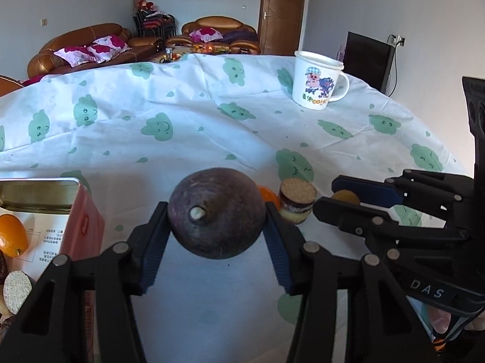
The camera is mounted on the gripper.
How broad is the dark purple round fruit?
5cm
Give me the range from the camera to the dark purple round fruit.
9cm
